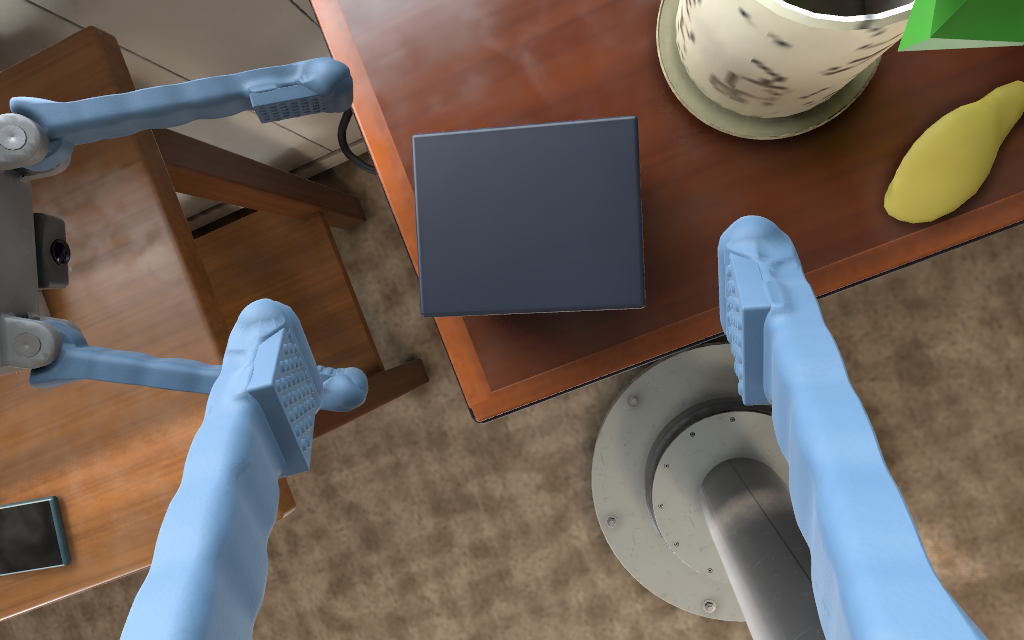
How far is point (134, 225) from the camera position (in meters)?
0.649

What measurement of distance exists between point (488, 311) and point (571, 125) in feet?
0.245

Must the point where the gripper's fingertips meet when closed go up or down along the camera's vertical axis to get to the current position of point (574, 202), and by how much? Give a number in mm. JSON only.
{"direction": "up", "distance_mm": 41}

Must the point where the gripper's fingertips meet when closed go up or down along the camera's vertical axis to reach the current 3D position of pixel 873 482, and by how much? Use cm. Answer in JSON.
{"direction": "down", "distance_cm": 2.4}

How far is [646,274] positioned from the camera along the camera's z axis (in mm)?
323

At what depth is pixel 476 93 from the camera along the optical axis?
331mm

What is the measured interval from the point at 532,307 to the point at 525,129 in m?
0.066

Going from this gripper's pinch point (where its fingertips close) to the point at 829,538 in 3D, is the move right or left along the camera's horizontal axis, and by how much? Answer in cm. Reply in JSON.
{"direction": "right", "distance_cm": 4.2}

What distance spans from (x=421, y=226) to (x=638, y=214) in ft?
0.266

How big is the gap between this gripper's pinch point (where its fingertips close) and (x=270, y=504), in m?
0.075

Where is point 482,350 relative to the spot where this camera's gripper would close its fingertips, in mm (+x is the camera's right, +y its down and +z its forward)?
(-14, 17, 160)

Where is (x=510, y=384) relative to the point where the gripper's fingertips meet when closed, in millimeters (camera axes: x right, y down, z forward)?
(0, 34, 159)

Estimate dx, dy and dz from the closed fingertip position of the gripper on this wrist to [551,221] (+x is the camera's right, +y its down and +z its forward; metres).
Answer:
(0.015, -0.035, 0.067)

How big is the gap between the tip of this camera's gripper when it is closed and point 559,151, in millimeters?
91

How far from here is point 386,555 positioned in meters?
1.430

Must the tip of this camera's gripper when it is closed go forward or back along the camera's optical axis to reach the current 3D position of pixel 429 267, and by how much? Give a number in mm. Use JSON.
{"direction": "forward", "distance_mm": 75}

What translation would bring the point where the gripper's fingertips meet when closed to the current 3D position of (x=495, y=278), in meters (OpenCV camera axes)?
(-0.006, -0.014, 0.071)

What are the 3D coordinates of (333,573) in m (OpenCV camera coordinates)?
(-0.391, 0.555, 1.450)

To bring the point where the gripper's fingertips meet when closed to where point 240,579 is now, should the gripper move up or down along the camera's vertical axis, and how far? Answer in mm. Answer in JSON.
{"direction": "down", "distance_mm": 45}

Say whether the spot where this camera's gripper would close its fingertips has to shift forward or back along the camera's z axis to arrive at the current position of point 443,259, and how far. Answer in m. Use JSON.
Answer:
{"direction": "forward", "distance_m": 0.074}
